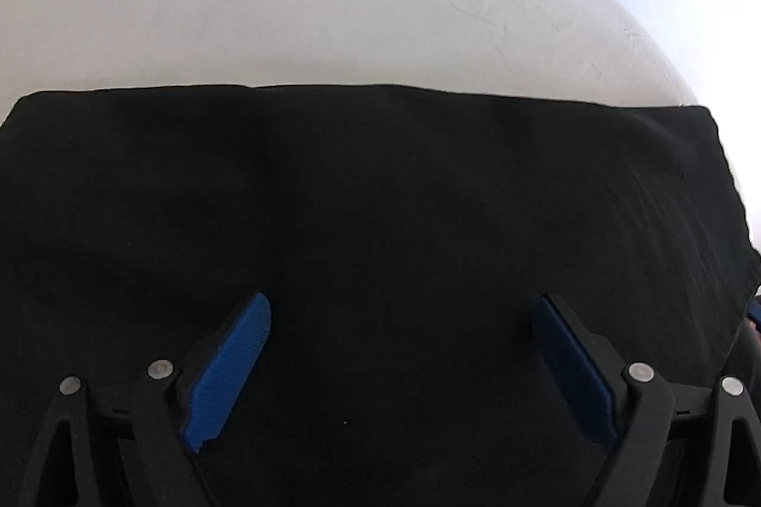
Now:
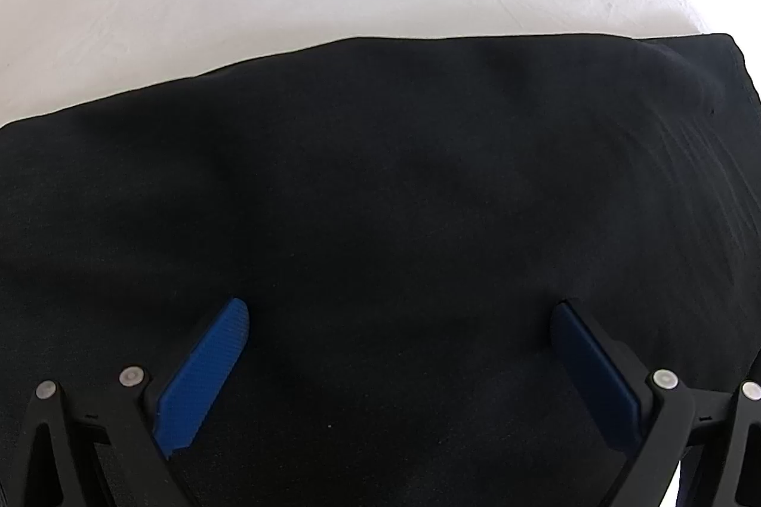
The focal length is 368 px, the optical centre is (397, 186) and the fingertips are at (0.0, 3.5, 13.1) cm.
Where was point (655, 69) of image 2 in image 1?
[635, 135]
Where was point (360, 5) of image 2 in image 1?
[386, 50]
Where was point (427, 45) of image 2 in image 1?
[445, 97]
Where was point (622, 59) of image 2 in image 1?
[608, 124]
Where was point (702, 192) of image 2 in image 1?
[668, 241]
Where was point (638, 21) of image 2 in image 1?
[624, 90]
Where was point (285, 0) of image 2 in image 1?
[319, 34]
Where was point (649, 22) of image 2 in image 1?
[633, 92]
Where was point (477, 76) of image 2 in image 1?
[487, 125]
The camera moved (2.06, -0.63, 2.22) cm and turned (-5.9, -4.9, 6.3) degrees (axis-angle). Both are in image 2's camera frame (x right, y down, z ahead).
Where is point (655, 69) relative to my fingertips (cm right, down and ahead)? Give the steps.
In image 1: (635, 135)
Lens distortion: too large to triangulate
Estimated depth ≈ 15.9 cm
Right of the camera ≈ 14.3 cm
Down from the camera ≈ -6.5 cm
Offset = (right, down, depth) - fingertips = (14.3, -6.5, 15.9) - (0.0, 3.5, 13.1) = (14.3, -10.0, 2.8) cm
Between the fingers? no
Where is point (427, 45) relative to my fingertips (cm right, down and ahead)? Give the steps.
In image 1: (445, 97)
Lens distortion: small
With the camera's turn undone = (445, 97) rotated by (5.9, 4.9, -6.3) degrees = (467, 47)
Parallax in x = 467 - 427 = 40 px
Pixels from centre = 467 - 397 = 70 px
Depth = (focal length · move right - pixels from centre · move ahead) / parallax = (368 · 2.06 - 70 · 2.22) / 40 = (758.08 - 155.4) / 40 = 602.68 / 40 = 15.1 cm
Right of the camera ≈ 1.3 cm
Down from the camera ≈ -6.1 cm
Offset = (right, down, depth) - fingertips = (1.3, -6.1, 15.1) - (0.0, 3.5, 13.1) = (1.3, -9.6, 2.0) cm
Between the fingers? no
